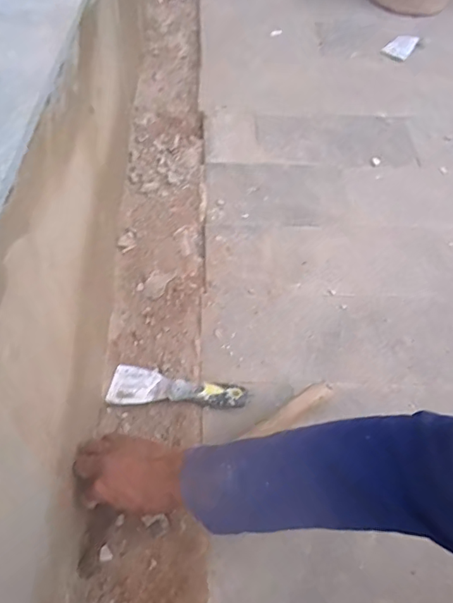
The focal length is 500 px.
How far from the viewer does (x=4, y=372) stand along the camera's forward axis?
1.152 feet

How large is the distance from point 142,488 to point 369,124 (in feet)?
2.774

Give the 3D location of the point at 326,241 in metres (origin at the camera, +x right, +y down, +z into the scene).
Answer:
(0.165, -0.097, 0.848)

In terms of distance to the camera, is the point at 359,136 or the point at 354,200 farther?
the point at 359,136

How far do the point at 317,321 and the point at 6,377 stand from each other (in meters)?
0.492

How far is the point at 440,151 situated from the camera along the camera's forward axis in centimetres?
99.1

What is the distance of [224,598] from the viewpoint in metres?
0.520

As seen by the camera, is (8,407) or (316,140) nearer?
(8,407)

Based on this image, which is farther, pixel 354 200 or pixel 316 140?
pixel 316 140

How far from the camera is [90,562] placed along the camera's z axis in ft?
1.756

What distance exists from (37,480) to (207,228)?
1.748ft

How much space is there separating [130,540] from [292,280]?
17.49 inches

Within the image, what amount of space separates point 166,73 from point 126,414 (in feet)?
2.649

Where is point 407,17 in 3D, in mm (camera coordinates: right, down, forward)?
(439, -689, 1299)

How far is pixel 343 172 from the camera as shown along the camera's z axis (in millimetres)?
954

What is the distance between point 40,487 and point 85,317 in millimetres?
232

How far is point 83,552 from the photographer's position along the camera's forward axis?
53.5 cm

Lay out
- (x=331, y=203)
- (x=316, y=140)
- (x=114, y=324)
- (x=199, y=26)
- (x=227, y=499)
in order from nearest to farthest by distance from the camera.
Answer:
1. (x=227, y=499)
2. (x=114, y=324)
3. (x=331, y=203)
4. (x=316, y=140)
5. (x=199, y=26)

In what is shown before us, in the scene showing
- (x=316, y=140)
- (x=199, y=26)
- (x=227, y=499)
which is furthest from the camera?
(x=199, y=26)

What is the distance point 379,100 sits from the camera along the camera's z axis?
3.467ft

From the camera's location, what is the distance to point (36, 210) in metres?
0.430

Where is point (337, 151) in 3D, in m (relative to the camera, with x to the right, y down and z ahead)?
(0.209, -0.283, 0.986)

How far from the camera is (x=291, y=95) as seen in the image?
3.429ft
